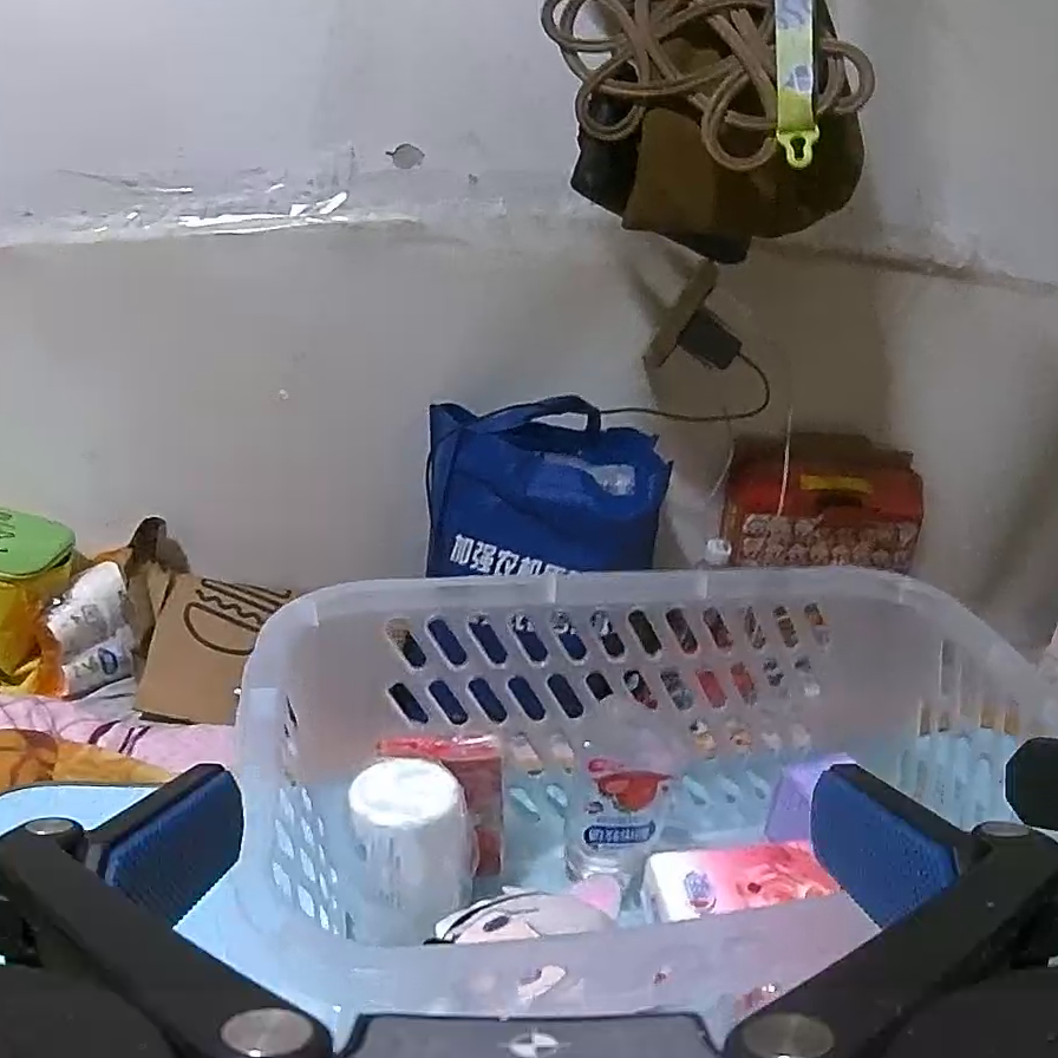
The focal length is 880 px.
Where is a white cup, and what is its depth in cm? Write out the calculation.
Pixel: (405, 853)
Edge pixels: (362, 860), (473, 835)
Apparent size = √((473 - 362)² + (860 - 835)²) = 114 px
Real size ≈ 3.9 cm
Distance from the camera = focal length · real size / apparent size = 880 · 3.9 / 114 = 30.1 cm
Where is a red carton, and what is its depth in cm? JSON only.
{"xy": [820, 502], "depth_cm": 106.0}
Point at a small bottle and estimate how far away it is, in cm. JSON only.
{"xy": [618, 815], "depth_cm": 32.3}
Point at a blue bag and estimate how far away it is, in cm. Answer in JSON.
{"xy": [539, 491], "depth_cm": 91.0}
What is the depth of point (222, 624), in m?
1.021
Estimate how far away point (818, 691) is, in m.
0.384
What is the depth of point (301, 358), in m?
0.963
